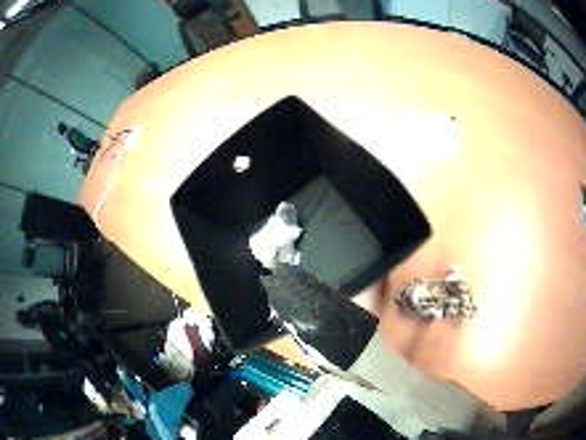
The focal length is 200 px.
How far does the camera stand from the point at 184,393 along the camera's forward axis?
0.410 meters

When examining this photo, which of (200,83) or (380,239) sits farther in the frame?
(200,83)

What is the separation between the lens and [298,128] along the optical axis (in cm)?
37.0

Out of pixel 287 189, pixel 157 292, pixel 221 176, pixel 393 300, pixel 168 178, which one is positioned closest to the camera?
pixel 221 176

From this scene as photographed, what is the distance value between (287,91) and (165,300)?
6.637 ft

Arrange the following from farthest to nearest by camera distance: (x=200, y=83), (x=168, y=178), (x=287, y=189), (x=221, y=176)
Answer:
(x=200, y=83) > (x=168, y=178) > (x=287, y=189) > (x=221, y=176)

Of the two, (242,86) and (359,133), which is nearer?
(359,133)

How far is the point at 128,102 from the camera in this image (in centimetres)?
140.7

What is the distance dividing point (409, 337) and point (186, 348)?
120.9 centimetres

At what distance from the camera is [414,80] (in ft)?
1.771

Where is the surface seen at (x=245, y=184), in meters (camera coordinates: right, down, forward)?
(-0.100, -0.077, 0.413)

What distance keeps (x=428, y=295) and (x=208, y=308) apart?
0.579 meters

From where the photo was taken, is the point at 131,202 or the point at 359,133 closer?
the point at 359,133

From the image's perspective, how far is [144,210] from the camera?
2.542ft

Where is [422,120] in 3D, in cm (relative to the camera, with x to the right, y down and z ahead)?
(38.4, -29.5, 50.0)

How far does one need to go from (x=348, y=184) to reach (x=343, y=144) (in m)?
0.127

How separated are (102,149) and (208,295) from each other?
213.2 centimetres

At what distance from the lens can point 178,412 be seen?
35.7 centimetres

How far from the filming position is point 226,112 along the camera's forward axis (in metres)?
0.757

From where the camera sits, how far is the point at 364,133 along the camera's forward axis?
1.783ft

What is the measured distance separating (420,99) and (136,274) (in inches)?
110.92

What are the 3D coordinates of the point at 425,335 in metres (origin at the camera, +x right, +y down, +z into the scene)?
(0.310, 0.252, 0.364)

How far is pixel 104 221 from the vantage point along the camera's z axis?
36.16 inches
